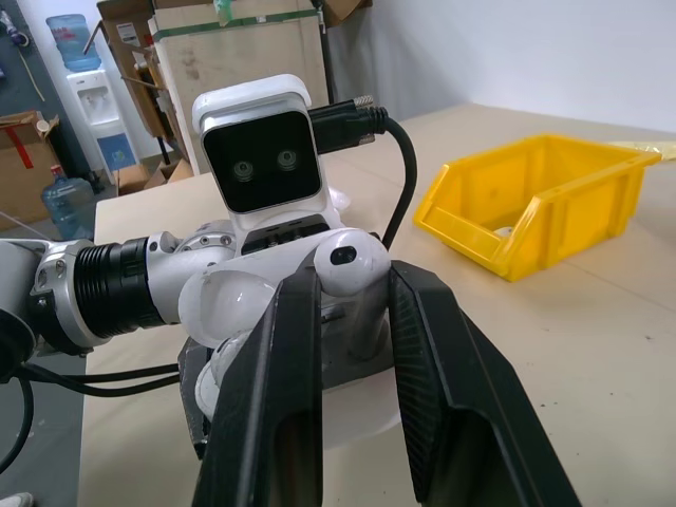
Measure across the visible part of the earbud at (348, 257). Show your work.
True size ≈ 1.4 cm
Opposite edges: (336, 233), (363, 288)
Size in the image = √((363 − 336)² + (288 − 233)²) = 61 px
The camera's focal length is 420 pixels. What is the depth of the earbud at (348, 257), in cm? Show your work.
Depth = focal length × true size / size in the image = 420 × 1.4 / 61 = 9.6 cm
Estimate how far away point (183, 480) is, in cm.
24.9
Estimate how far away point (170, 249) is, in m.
0.243
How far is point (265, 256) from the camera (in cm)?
14.1
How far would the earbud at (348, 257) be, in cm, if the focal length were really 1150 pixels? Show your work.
Depth = focal length × true size / size in the image = 1150 × 1.4 / 61 = 26.4 cm
